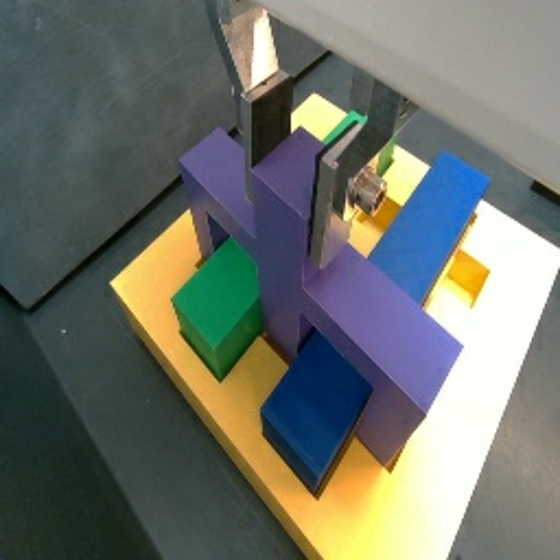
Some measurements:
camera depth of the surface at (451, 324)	22 cm
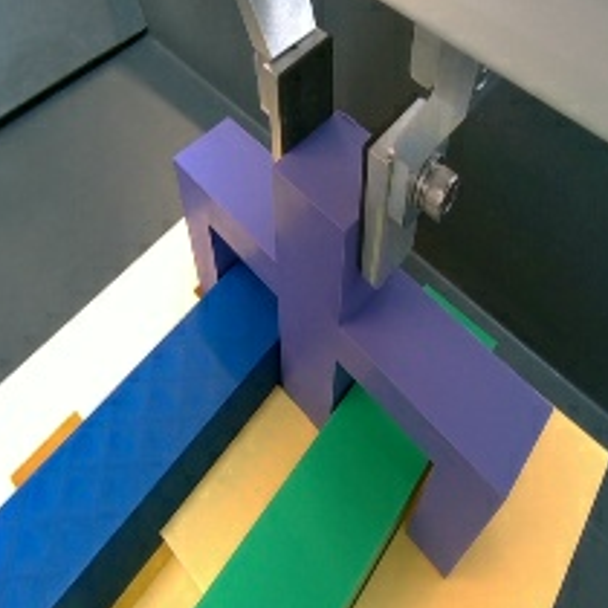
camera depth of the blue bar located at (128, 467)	17 cm
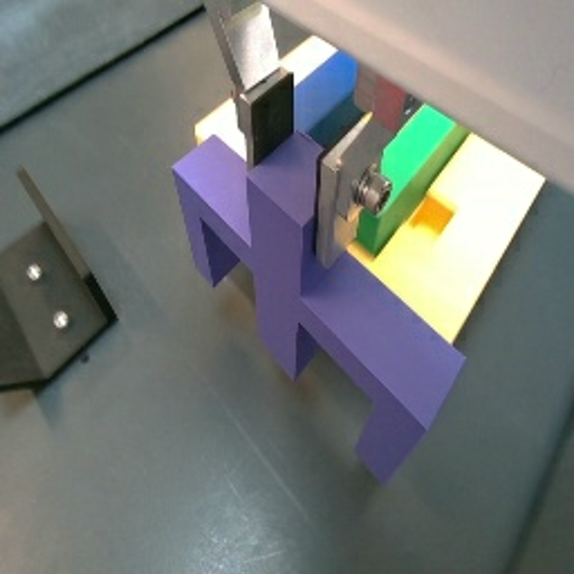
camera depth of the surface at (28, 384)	24 cm
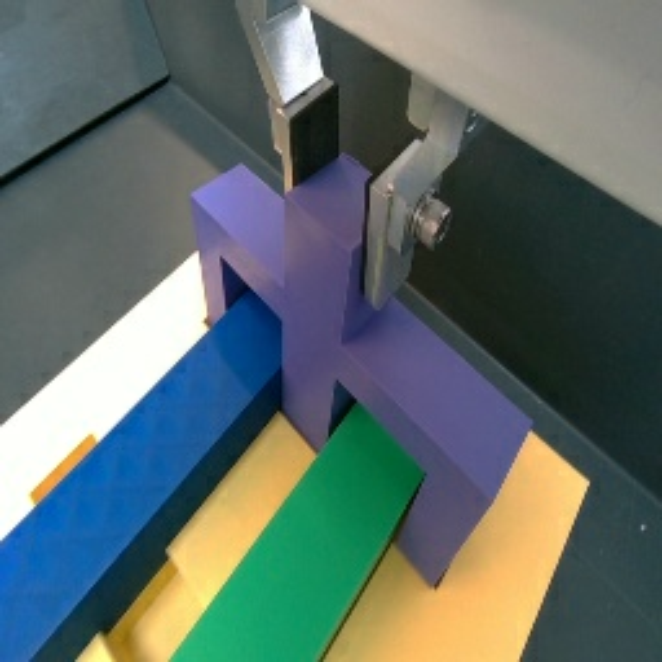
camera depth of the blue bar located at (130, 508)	16 cm
